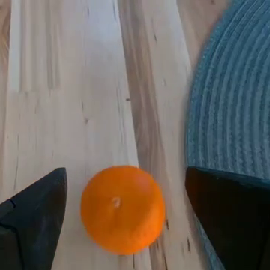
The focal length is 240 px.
**Question:** Could you work out how far sideways the hand has to go to line up with the small orange fruit near (122, 208)?
**Answer:** 0.1 inches left.

